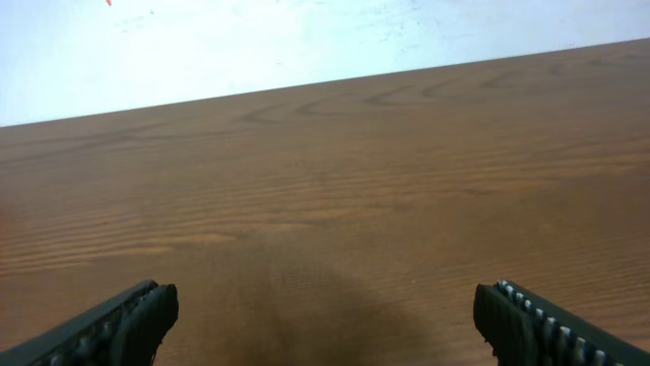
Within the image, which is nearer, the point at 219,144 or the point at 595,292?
the point at 595,292

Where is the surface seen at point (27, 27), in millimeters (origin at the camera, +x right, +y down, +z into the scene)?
(-430, -224, 470)

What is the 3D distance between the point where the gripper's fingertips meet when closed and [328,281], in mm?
185

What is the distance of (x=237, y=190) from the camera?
1.233 feet

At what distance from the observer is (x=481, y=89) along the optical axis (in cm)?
52.8

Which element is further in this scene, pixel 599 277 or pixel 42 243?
pixel 42 243

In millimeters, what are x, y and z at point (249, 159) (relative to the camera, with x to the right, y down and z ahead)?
(-100, -32, 424)

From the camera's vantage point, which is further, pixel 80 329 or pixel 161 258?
pixel 161 258

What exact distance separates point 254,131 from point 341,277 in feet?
0.911

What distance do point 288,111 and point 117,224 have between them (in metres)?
0.282

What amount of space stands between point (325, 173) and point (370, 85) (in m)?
0.252

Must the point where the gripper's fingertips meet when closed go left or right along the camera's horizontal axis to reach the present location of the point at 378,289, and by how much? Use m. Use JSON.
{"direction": "right", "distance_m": 0.042}

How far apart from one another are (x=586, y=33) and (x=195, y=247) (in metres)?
0.804

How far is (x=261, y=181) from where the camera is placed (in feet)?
1.266

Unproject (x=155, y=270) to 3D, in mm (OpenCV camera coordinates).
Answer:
(-154, 78, 295)

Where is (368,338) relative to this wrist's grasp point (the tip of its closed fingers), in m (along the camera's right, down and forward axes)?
(0.030, 0.076, 0.140)

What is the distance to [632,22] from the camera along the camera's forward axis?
2.147 ft

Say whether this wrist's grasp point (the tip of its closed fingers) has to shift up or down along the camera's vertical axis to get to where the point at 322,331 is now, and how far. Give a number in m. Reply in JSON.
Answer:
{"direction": "down", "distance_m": 0.074}

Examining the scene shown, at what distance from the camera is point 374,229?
0.315 meters

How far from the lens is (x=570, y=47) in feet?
2.142

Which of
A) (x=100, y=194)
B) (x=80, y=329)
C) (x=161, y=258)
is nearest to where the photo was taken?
(x=80, y=329)

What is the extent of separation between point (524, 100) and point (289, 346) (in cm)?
47.7

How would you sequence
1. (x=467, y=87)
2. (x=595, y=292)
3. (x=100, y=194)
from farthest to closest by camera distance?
(x=467, y=87) → (x=100, y=194) → (x=595, y=292)

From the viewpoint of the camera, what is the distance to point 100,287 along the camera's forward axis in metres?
0.286

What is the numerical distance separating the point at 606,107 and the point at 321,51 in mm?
434

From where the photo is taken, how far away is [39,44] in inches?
19.08

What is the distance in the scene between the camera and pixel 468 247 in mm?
289
